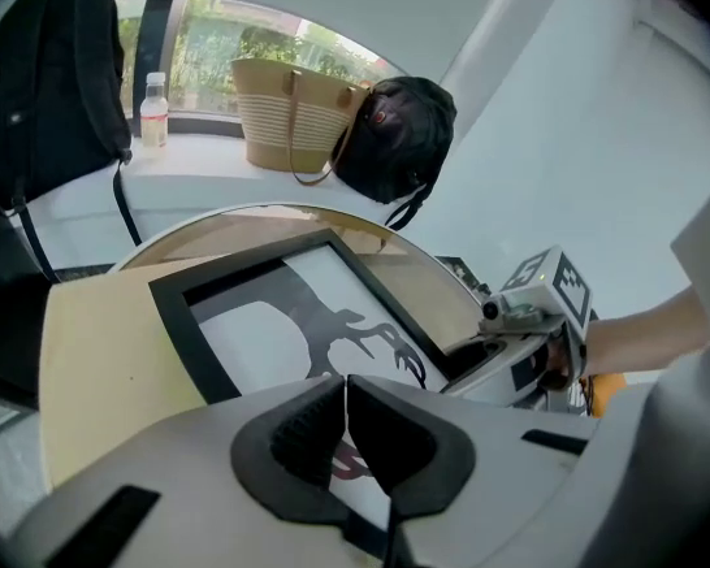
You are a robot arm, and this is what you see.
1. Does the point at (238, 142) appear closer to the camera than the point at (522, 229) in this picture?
yes
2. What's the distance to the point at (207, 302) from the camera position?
106 mm
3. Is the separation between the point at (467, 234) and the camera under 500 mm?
no
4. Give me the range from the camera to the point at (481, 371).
120 mm
